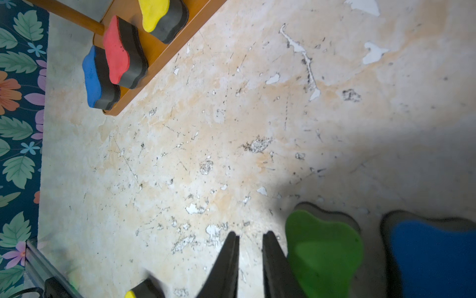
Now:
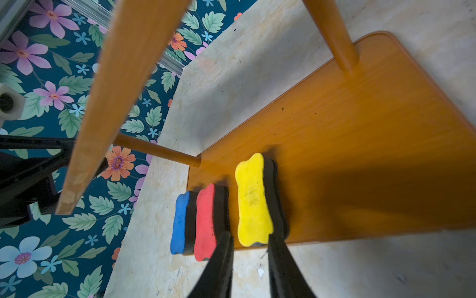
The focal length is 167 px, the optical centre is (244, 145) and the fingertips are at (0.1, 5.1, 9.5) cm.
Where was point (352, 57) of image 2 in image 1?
out of view
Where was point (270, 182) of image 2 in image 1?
out of view
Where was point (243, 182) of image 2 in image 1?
out of view
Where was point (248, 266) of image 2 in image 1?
[166, 76]
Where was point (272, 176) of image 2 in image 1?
out of view
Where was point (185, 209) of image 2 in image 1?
[94, 61]
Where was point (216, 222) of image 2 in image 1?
[125, 43]
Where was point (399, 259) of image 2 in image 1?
out of view
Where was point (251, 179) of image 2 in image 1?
out of view
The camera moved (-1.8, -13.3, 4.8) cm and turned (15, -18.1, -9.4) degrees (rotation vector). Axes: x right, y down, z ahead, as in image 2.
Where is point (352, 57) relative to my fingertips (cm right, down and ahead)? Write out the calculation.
Match in image 1: out of view, so can't triangulate
Depth by eye ≈ 13.3 cm
Right of the camera ≈ 8.5 cm
Down from the camera ≈ -6.5 cm
From the fingertips = (right, down, depth) - fingertips = (8.5, -6.5, 13.3) - (0.1, 5.1, 9.5) = (8.4, -11.6, 3.8) cm
Would the fingertips close on that exact spot? no
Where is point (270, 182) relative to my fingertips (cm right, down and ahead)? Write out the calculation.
Match in image 1: out of view, so can't triangulate
Depth by eye ≈ 14.4 cm
Right of the camera ≈ 2.2 cm
Down from the camera ≈ 3.0 cm
From the fingertips = (right, down, depth) - fingertips = (2.2, 3.0, 14.4) - (0.1, 5.1, 9.5) = (2.1, -2.1, 4.9) cm
Would the fingertips close on that exact spot? no
